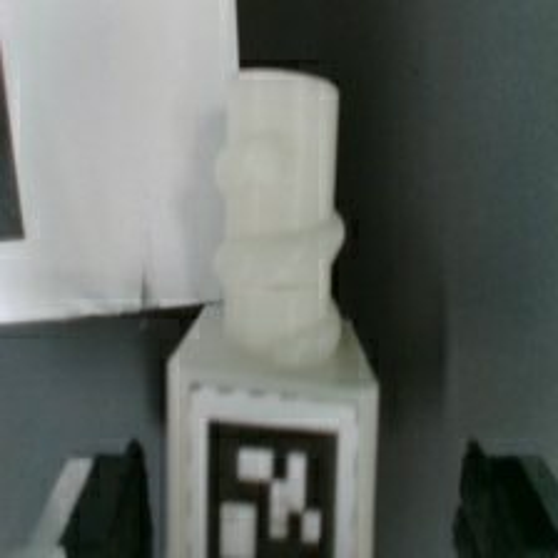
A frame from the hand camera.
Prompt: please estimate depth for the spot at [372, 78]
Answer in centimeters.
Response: The distance between the lens and the spot at [372, 78] is 8.3 centimeters.

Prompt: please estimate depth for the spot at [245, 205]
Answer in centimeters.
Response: The distance between the lens and the spot at [245, 205] is 6.5 centimeters.

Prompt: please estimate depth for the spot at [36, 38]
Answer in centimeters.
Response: The distance between the lens and the spot at [36, 38] is 8.2 centimeters.

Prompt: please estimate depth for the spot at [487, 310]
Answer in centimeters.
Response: The distance between the lens and the spot at [487, 310] is 9.1 centimeters.

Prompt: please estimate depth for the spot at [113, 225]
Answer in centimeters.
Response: The distance between the lens and the spot at [113, 225] is 8.8 centimeters.

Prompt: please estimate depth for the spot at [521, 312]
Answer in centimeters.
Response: The distance between the lens and the spot at [521, 312] is 9.1 centimeters.

